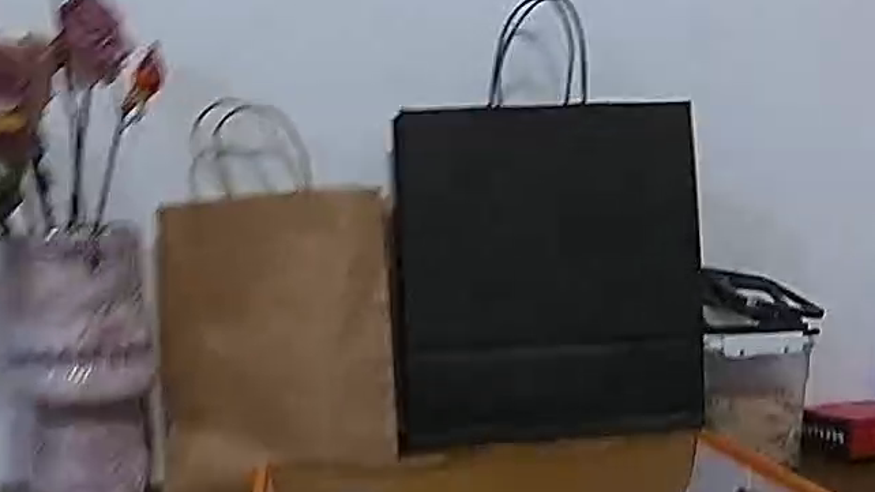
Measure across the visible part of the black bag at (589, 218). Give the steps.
True span ≈ 25.5 cm
Edge pixels: (394, 226), (697, 214)
Apparent span = √((697 − 394)² + (226 − 214)²) = 303 px
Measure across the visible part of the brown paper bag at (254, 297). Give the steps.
True span ≈ 20.6 cm
Edge pixels: (158, 302), (387, 292)
Apparent span = √((387 − 158)² + (302 − 292)²) = 229 px
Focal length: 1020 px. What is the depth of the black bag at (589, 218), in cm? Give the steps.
Depth = focal length × true span ÷ apparent span = 1020 × 25.5 ÷ 303 = 85.8 cm
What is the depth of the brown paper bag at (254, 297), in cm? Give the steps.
Depth = focal length × true span ÷ apparent span = 1020 × 20.6 ÷ 229 = 91.8 cm
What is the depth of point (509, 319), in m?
0.818
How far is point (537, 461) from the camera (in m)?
0.710
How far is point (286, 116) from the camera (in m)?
0.925
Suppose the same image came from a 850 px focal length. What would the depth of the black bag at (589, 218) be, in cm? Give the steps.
Depth = focal length × true span ÷ apparent span = 850 × 25.5 ÷ 303 = 71.5 cm
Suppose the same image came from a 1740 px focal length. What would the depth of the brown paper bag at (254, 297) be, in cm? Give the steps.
Depth = focal length × true span ÷ apparent span = 1740 × 20.6 ÷ 229 = 156.5 cm
